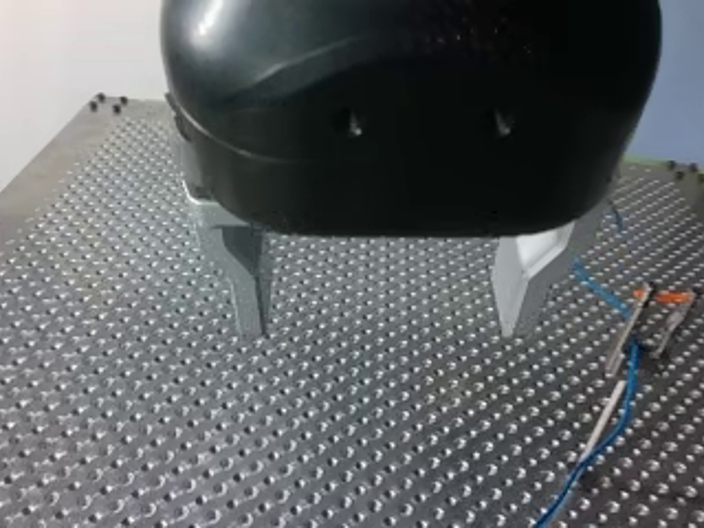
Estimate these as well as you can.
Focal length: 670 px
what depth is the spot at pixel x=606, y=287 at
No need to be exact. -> The z-distance from the camera to the spot at pixel x=606, y=287 is 66 centimeters.
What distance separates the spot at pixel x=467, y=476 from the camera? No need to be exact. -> The spot at pixel x=467, y=476 sits 45 centimeters from the camera.
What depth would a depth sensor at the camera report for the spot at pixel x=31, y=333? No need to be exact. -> The spot at pixel x=31, y=333 lies at roughly 52 centimeters from the camera.
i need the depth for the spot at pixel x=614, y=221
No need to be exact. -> The distance between the lens and the spot at pixel x=614, y=221 is 78 centimeters.
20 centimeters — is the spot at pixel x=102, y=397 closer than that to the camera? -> nope
